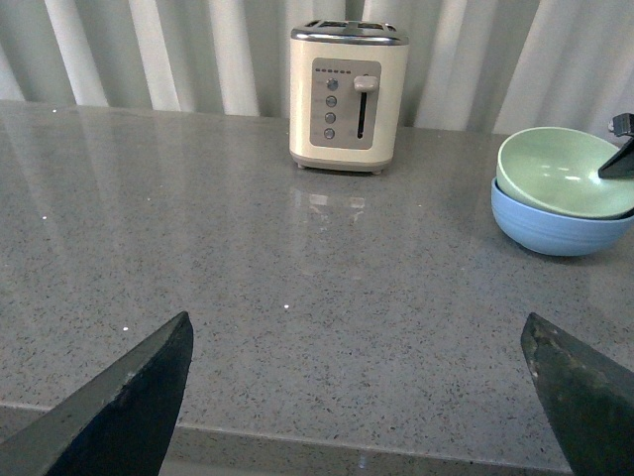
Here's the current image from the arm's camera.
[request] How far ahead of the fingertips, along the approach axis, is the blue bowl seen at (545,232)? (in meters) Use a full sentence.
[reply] Depth-wise, along the approach, the blue bowl seen at (545,232) lies in front of the fingers by 0.239 m.
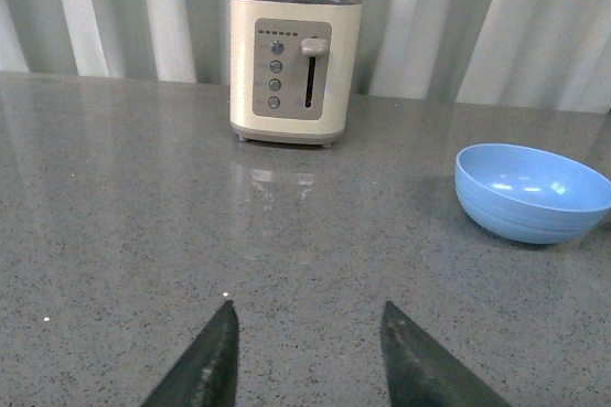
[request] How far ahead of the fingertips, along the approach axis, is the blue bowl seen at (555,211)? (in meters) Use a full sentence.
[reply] Depth-wise, along the approach, the blue bowl seen at (555,211) lies in front of the fingers by 0.225 m.
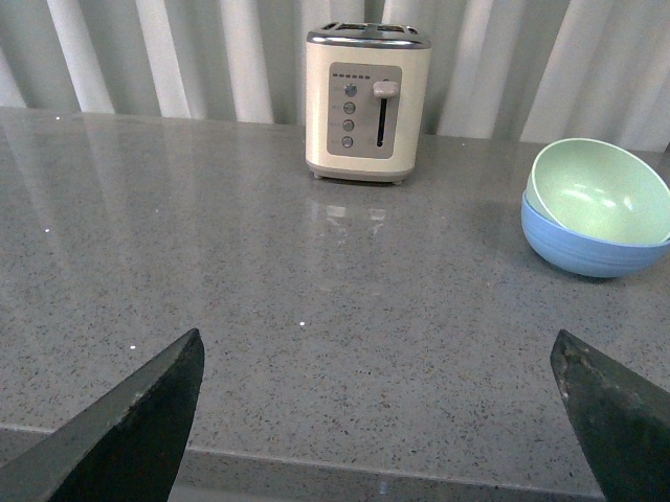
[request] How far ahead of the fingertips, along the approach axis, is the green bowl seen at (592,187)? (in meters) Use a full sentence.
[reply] Depth-wise, along the approach, the green bowl seen at (592,187) lies in front of the fingers by 0.342 m.
